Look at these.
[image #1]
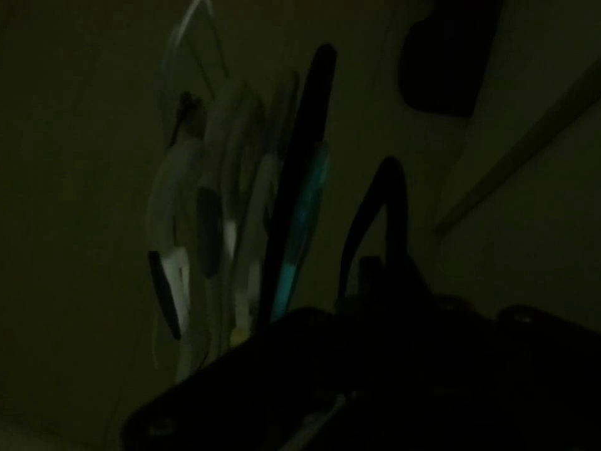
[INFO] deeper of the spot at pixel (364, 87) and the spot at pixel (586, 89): The spot at pixel (364, 87).
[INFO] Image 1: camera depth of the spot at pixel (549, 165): 334 millimetres.
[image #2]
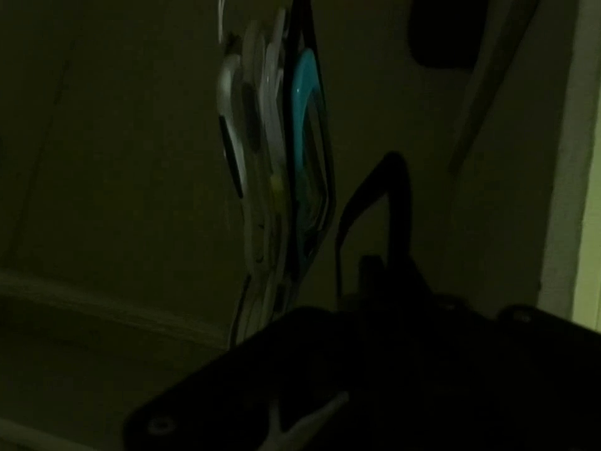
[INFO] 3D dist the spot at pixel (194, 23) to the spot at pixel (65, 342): 691 millimetres.
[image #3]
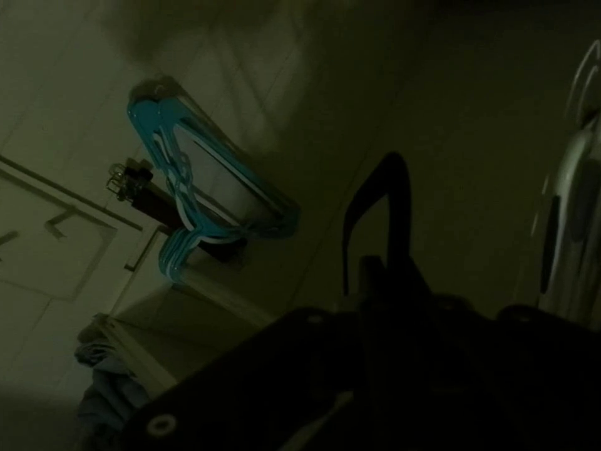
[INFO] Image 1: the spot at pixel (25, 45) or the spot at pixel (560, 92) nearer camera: The spot at pixel (560, 92).
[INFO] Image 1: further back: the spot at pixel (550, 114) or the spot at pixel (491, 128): The spot at pixel (491, 128).
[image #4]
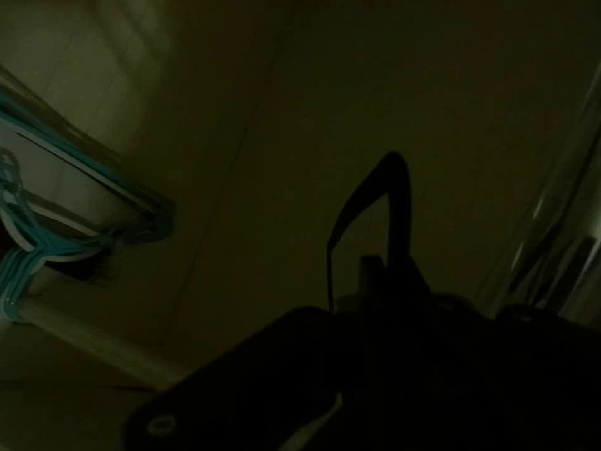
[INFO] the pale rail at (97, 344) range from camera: 492 millimetres.
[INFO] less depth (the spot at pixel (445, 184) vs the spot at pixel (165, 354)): The spot at pixel (445, 184).
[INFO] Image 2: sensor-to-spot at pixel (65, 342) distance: 881 millimetres.
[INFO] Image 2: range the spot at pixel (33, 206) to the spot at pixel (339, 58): 694 millimetres.
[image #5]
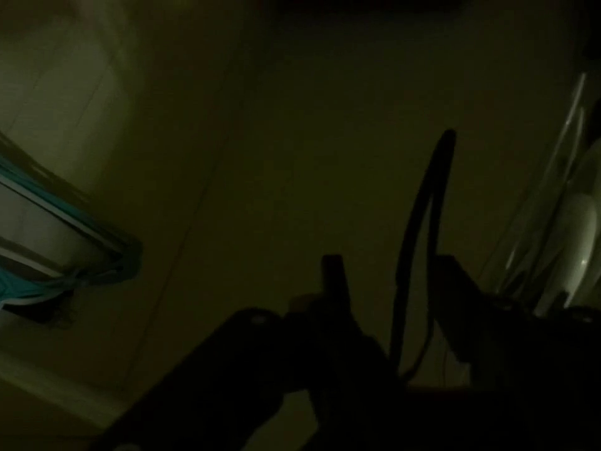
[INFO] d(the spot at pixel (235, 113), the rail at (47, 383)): 723 millimetres.
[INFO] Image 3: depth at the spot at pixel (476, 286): 835 millimetres.
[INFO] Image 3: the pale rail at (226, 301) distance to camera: 651 millimetres.
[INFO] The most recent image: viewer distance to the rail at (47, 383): 478 millimetres.
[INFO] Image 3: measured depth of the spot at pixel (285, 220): 916 millimetres.
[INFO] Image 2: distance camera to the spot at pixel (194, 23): 964 millimetres.
